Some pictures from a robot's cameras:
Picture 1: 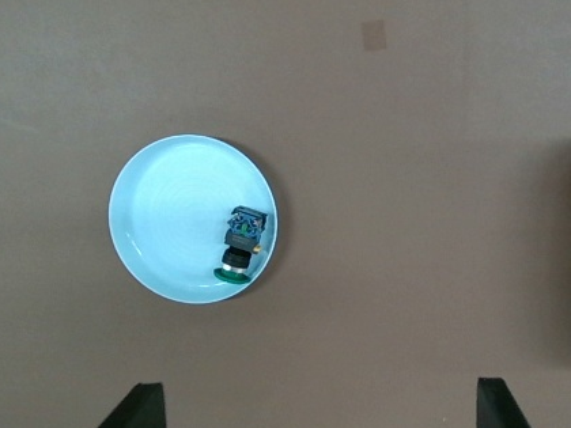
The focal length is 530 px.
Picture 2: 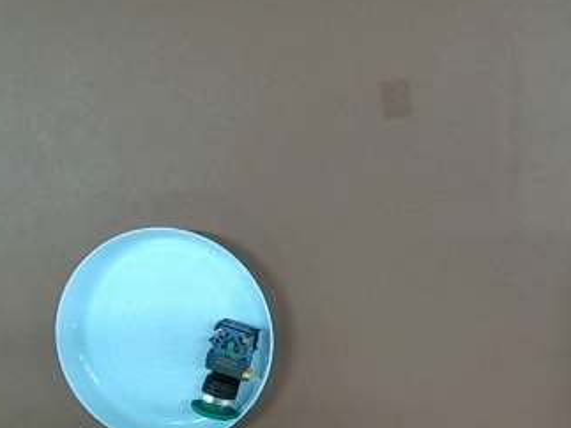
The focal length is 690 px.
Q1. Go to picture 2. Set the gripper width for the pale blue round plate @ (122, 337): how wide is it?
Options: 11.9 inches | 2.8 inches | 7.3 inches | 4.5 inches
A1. 7.3 inches

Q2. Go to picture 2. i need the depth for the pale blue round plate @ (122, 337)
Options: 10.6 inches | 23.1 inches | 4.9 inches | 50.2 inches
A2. 23.1 inches

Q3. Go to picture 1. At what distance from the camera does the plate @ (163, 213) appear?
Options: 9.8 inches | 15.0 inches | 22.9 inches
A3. 22.9 inches

